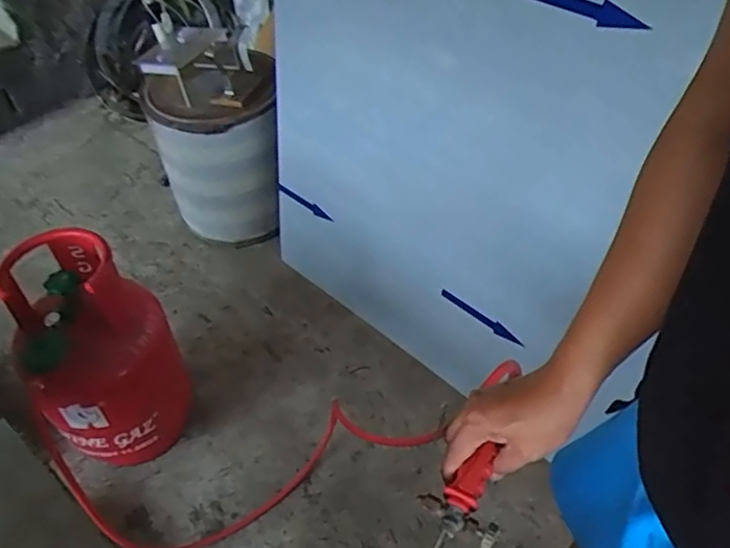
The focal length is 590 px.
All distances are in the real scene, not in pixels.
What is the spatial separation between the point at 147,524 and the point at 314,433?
0.424 m

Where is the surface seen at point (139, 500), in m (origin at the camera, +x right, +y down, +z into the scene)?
(-0.517, 0.520, 1.363)

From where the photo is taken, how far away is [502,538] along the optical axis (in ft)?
4.115

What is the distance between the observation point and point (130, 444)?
1.285 m

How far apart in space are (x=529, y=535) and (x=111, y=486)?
0.940 metres

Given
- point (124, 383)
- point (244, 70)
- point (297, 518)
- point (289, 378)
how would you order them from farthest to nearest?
point (244, 70) → point (289, 378) → point (297, 518) → point (124, 383)

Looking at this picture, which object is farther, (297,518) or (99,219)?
(99,219)

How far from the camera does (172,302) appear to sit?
1721 millimetres

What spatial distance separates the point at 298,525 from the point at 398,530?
0.736 ft

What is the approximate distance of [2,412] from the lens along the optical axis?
1466 mm

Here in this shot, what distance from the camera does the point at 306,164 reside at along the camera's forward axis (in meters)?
1.567

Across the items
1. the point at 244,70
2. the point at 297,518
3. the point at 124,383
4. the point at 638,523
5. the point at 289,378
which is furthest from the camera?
the point at 244,70

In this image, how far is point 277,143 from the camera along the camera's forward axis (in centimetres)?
159.8

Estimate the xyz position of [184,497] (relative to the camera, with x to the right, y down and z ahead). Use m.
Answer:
(-0.407, 0.504, 1.339)

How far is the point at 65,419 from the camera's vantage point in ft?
3.881

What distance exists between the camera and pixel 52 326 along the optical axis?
1.048m

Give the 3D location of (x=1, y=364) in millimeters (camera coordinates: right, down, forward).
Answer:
(-973, 242, 1589)

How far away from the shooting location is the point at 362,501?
1337 millimetres

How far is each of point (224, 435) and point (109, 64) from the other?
1560 mm

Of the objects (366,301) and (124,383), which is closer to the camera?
(124,383)

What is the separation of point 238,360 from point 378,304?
40.2cm

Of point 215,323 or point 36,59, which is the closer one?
point 215,323

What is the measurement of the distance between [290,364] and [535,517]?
2.249 feet
